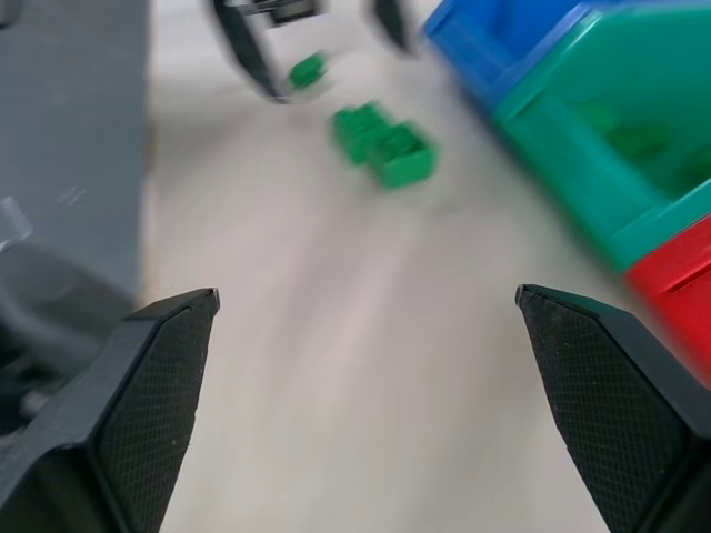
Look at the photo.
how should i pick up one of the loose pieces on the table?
line the fingers up with two opposite sides, close gently and lift straight up so you don't knock its neighbours.
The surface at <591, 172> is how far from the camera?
196 mm
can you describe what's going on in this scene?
a gripper with two dark, textured fingers is open over a pale tabletop. a few green blocks lie on the table near another dark gripper at the top, and blue, green and red bins are lined up on the right. the picture is a bit blurry.
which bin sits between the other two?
the green bin is between the blue one and the red one.
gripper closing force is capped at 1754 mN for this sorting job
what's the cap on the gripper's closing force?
1754 mN
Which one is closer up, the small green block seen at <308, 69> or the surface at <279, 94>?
the surface at <279, 94>
